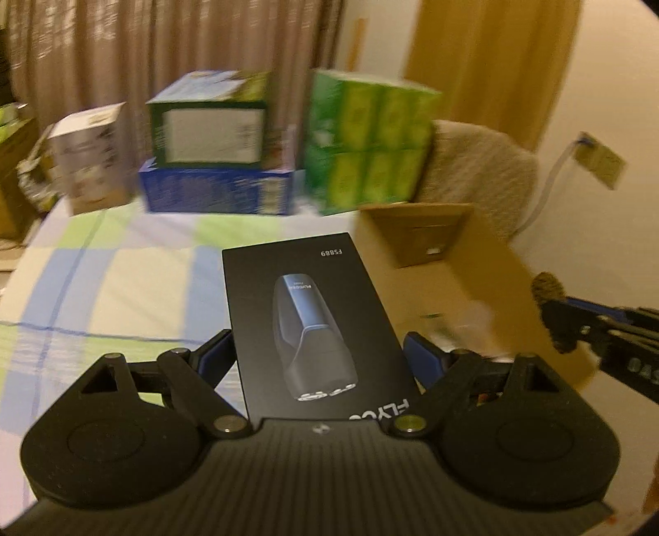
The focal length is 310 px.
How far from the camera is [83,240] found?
437 mm

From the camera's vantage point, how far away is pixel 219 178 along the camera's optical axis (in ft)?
1.628

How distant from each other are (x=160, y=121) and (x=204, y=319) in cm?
31.7

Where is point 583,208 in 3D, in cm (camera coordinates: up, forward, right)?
(14.3, 59.2, 70.2)

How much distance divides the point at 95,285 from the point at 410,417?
1.597 ft

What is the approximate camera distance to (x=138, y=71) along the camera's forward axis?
104.2 centimetres

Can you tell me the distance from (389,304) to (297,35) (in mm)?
1297

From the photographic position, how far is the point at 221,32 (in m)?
1.057

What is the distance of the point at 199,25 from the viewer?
98.9 cm

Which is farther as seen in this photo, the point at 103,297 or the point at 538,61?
the point at 538,61

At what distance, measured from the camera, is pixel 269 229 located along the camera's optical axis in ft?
1.762

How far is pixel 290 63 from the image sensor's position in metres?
1.189

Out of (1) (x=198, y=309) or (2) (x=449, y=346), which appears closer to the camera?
(2) (x=449, y=346)

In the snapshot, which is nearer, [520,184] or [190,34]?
[520,184]

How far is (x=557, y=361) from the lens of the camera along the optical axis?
309mm

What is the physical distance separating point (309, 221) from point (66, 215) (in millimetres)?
519

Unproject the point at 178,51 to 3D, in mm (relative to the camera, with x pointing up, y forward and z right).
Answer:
(971, 1067, -664)

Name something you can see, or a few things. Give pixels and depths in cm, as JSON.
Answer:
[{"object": "black shaver box", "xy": [313, 326], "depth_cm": 13.8}, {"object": "green box", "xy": [206, 124], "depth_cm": 42.7}, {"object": "open cardboard box", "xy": [416, 231], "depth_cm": 46.0}, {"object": "blue box", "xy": [214, 194], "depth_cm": 51.5}, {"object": "white humidifier box", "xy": [91, 157], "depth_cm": 42.1}]
